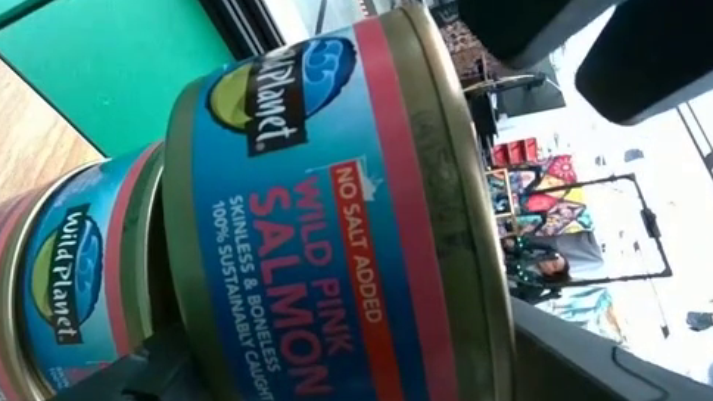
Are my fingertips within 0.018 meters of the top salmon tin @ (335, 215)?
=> no
